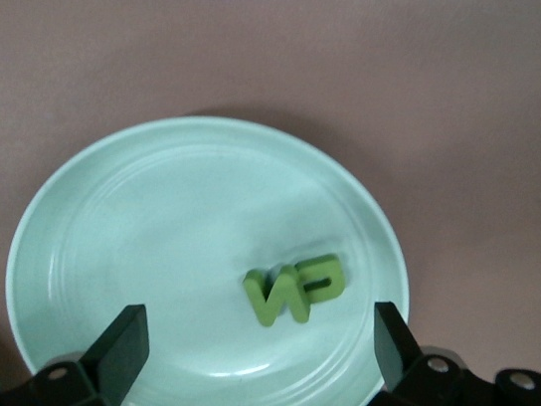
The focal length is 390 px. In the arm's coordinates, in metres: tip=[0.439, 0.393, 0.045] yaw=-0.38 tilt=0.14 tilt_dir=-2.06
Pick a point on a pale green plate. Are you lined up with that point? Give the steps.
Pale green plate: at (116, 217)
Spot straight below the gripper: (267, 259)
Gap right in the image ≈ -0.078 m
Gap up in the image ≈ 0.025 m
Image right, in the arm's axes = (cos(yaw), sin(yaw)) = (cos(-0.38), sin(-0.38)) = (0.929, -0.371)
Image up, in the arm's axes = (-sin(yaw), cos(yaw)) = (0.371, 0.929)
Move = gap right × image right + gap up × image up = -0.078 × (0.929, -0.371) + 0.025 × (0.371, 0.929) = (-0.063, 0.052) m
Goal = tip + move = (0.439, 0.393) + (-0.063, 0.052) = (0.376, 0.445) m
Distance to move = √((-0.063)² + 0.052²) = 0.082 m
Lined up (within 0.02 m)? 0.082 ≥ 0.02, so no
